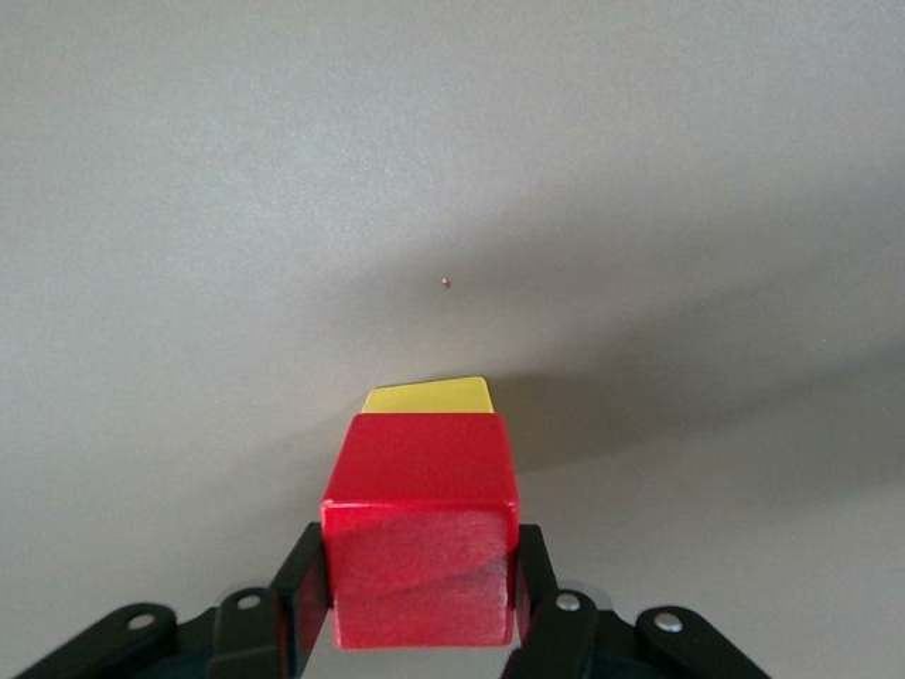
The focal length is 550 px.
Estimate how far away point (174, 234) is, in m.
0.219
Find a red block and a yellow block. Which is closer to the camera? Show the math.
Red block: at (419, 508), depth: about 13.7 cm
Yellow block: at (467, 395), depth: about 21.5 cm
Compare the depths: 13.7 < 21.5
Answer: red block
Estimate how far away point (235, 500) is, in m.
0.245
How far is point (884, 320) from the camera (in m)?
0.239
